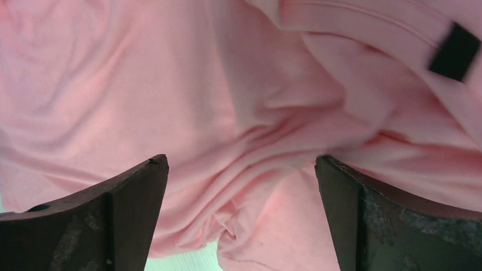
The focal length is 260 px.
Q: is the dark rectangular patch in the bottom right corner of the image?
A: No, the dark rectangular patch is near the top right.
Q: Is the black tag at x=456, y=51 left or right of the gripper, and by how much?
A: Right by 9.6 cm
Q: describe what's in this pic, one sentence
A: A wrist or gripper camera view of crumpled pink fabric with a small dark patch on it, lying on a pale surface, with two black gripper fingers at the bottom.
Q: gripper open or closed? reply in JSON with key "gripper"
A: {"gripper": "open"}
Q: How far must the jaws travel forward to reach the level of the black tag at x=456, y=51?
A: Approx. 1.9 cm
